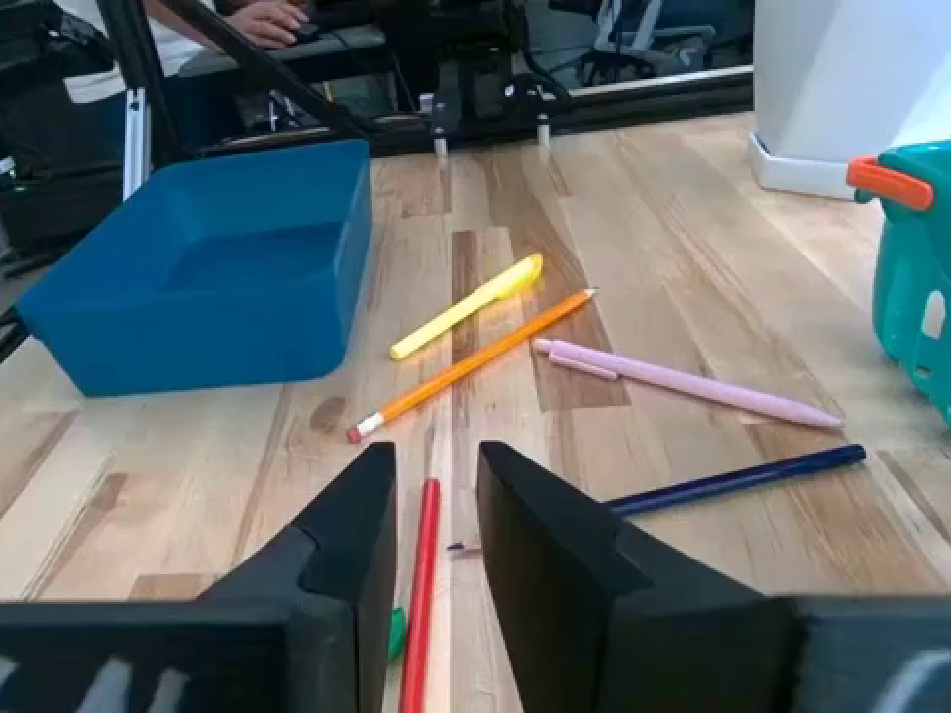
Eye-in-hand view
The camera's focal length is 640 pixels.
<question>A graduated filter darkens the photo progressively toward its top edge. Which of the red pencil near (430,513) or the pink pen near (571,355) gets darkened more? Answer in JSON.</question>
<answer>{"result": "the pink pen"}</answer>
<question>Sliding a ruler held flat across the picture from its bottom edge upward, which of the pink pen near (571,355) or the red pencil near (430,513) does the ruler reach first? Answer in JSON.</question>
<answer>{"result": "the red pencil"}</answer>
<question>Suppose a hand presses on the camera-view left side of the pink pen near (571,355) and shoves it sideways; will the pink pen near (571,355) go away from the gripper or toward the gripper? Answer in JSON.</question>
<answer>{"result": "away from the gripper"}</answer>
